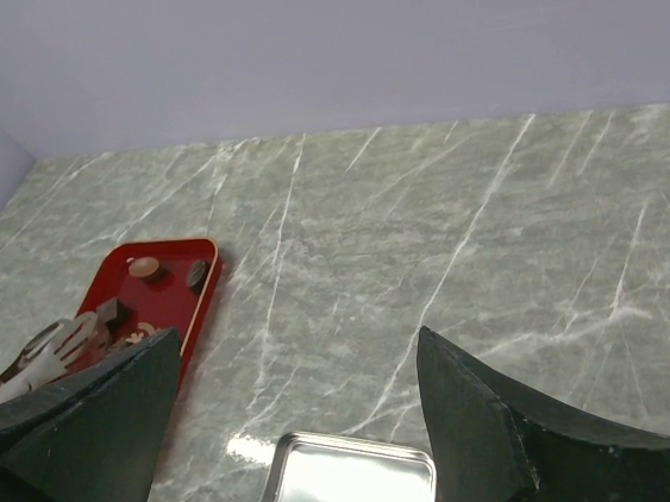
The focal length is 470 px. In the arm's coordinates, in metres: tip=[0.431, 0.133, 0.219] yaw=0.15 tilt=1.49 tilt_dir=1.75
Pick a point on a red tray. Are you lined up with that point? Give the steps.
Red tray: pixel (162, 303)
Spot straight below the gripper: (432, 478)
Offset right in the picture ≈ -0.254 m
Offset up in the picture ≈ 0.192 m
Picture right, in the arm's axes = (cos(yaw), sin(yaw)) = (cos(0.15), sin(0.15)) = (0.989, 0.149)
Picture up, in the arm's axes = (-sin(yaw), cos(yaw)) = (-0.149, 0.989)
Move = offset right × picture right + offset up × picture up = -0.254 × (0.989, 0.149) + 0.192 × (-0.149, 0.989) = (-0.280, 0.152) m
Target = tip + move = (0.431, 0.133) + (-0.280, 0.152) = (0.151, 0.285) m
Length of the move = √((-0.280)² + 0.152²) = 0.319 m
Lined up (within 0.02 m)? 0.319 ≥ 0.02, so no
